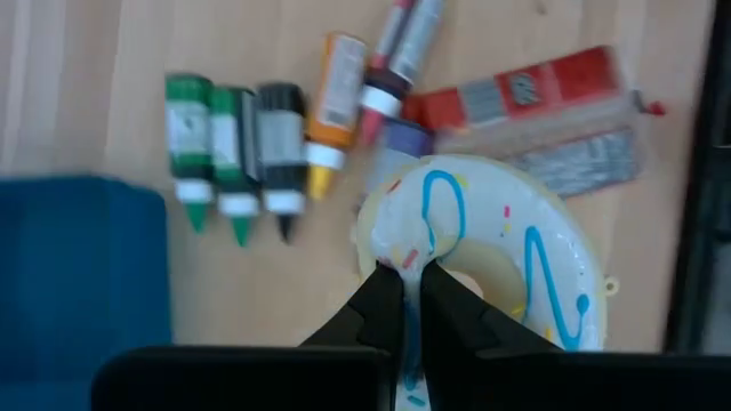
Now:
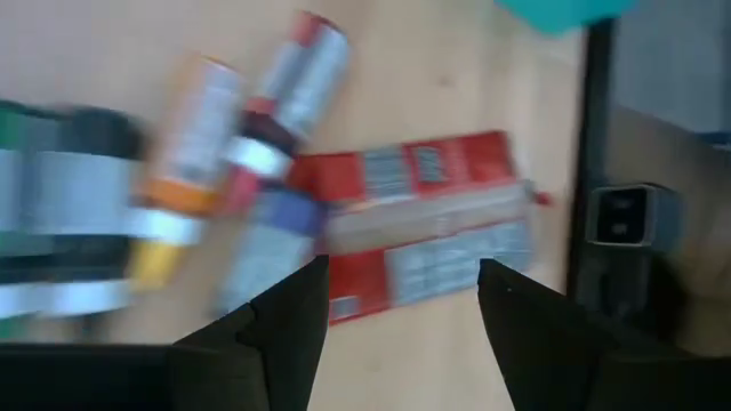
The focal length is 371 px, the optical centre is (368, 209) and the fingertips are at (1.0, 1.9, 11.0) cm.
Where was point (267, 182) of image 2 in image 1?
[387, 118]
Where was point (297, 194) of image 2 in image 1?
[408, 126]
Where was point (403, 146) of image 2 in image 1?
[496, 77]
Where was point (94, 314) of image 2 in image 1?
[287, 217]
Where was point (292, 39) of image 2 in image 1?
[398, 4]
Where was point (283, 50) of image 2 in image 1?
[393, 14]
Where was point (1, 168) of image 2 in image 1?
[228, 127]
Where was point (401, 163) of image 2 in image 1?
[495, 92]
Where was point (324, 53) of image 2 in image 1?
[422, 9]
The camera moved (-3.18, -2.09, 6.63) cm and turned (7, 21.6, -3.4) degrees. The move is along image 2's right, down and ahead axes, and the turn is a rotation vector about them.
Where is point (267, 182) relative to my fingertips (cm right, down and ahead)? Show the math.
Same point in image 1: (387, 118)
Lens distortion: small
Without the rotation = (387, 118) rotated by (-7, -21.6, 3.4) degrees = (248, 159)
Parallax in y = 159 − 182 = -23 px
Pixels from centre = 159 − 209 = -50 px
Depth = (focal length × move down − pixels from centre × move ahead) / parallax = (371 × (-2.09) − (-50) × 6.63) / (-23) = (-775.39 − (-331.5)) / (-23) = -443.89 / (-23) = 19.3 cm
Right of the camera = (x − centre x) × depth / focal length = (267 − 368) × 19.3 / 371 = -5.3 cm
Down from the camera = (y − centre y) × depth / focal length = (182 − 209) × 19.3 / 371 = -1.4 cm
From the fingertips = (right, down, depth) − fingertips = (-5.3, -1.4, 19.3) − (1.0, 1.9, 11.0) = (-6.3, -3.3, 8.3) cm
Would the fingertips close on that exact spot? no
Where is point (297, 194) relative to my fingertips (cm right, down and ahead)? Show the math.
Same point in image 1: (408, 126)
Lens distortion: small
Without the rotation = (408, 126) rotated by (-7, -21.6, 3.4) degrees = (270, 170)
Parallax in x = 270 − 297 = -27 px
Pixels from centre = 270 − 368 = -98 px
Depth = (focal length × move right − pixels from centre × move ahead) / parallax = (371 × (-3.18) − (-98) × 6.63) / (-27) = (-1179.78 − (-649.74)) / (-27) = -530.04 / (-27) = 19.6 cm
Right of the camera = (x − centre x) × depth / focal length = (297 − 368) × 19.6 / 371 = -3.8 cm
Down from the camera = (y − centre y) × depth / focal length = (194 − 209) × 19.6 / 371 = -0.8 cm
From the fingertips = (right, down, depth) − fingertips = (-3.8, -0.8, 19.6) − (1.0, 1.9, 11.0) = (-4.8, -2.7, 8.6) cm
Would the fingertips close on that exact spot? no
